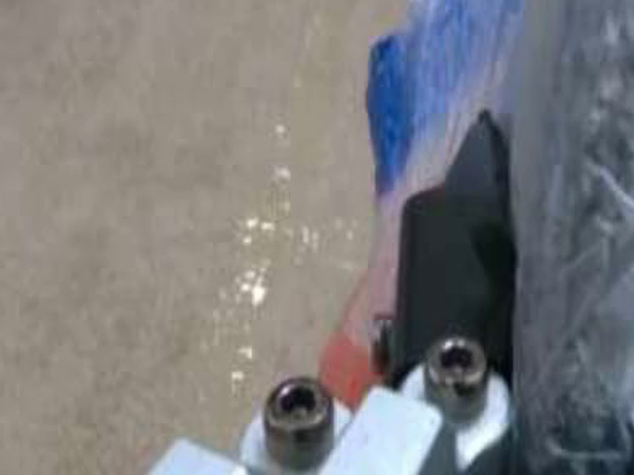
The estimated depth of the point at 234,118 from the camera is 0.760 m.
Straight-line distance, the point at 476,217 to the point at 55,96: 0.766 m.
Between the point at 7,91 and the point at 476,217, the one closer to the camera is the point at 476,217.
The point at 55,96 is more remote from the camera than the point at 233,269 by 0.155 m.
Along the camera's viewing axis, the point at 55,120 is 0.802 m out.
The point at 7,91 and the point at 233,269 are 0.321 m apart.
